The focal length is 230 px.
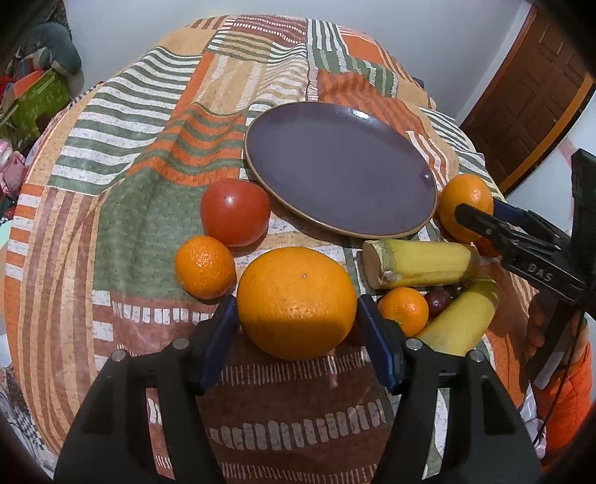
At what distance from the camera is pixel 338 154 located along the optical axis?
0.707 ft

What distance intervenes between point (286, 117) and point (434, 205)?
0.171 metres

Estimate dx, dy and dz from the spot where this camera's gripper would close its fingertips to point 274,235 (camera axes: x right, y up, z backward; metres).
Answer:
(-0.017, 0.038, -0.029)

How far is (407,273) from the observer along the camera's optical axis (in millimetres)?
132

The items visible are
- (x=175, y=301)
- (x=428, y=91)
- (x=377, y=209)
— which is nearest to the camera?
(x=175, y=301)

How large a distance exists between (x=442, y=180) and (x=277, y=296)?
10.11 inches

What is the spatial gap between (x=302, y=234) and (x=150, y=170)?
13.3 cm

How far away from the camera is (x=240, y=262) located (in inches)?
5.75

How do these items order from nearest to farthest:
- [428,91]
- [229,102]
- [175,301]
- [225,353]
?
[225,353] → [175,301] → [229,102] → [428,91]

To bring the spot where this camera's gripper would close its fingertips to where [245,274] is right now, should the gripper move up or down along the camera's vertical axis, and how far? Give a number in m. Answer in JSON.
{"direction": "up", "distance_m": 0.018}

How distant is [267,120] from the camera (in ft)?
0.675

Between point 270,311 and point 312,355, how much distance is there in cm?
3.1

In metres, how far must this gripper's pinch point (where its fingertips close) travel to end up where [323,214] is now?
0.063

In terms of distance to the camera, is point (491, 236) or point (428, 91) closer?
point (491, 236)

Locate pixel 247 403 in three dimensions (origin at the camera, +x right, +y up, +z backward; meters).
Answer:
(-0.027, -0.087, -0.097)

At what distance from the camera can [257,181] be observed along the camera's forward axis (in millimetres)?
177

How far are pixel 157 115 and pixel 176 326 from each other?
242mm

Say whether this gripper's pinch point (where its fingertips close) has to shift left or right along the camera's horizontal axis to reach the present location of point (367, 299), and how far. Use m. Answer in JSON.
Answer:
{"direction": "right", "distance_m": 0.034}

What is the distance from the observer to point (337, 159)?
0.693ft

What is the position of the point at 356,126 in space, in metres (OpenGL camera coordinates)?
(0.068, 0.135, -0.240)

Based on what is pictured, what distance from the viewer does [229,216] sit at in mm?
129

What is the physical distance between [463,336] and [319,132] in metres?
0.224

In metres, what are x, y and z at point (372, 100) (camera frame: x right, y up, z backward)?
(0.115, 0.218, -0.294)

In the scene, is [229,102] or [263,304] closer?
[263,304]

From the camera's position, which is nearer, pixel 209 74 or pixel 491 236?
pixel 491 236

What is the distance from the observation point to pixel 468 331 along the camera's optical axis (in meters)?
0.104

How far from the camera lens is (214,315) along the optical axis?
93 millimetres
